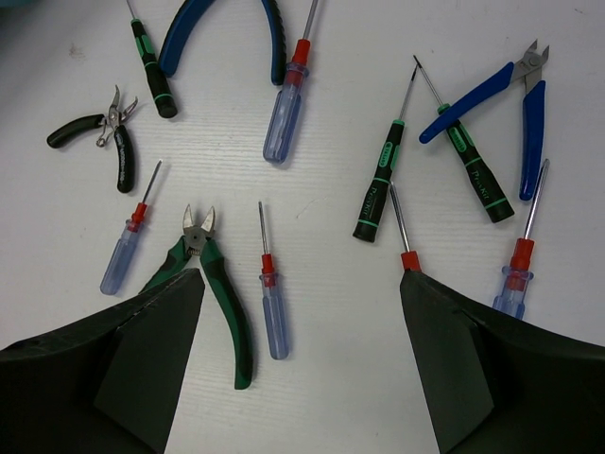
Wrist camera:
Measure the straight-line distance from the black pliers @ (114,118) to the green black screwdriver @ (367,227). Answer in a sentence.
Taking depth into account, the black pliers @ (114,118) and the green black screwdriver @ (367,227) are 0.243 m apart.
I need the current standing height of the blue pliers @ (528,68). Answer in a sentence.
In this pose, the height of the blue pliers @ (528,68) is 0.018 m.
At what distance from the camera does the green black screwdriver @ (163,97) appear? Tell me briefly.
The green black screwdriver @ (163,97) sits 0.316 m from the camera.
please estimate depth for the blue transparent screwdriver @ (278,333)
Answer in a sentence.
From where the picture was taken, the blue transparent screwdriver @ (278,333) is about 0.293 m away.
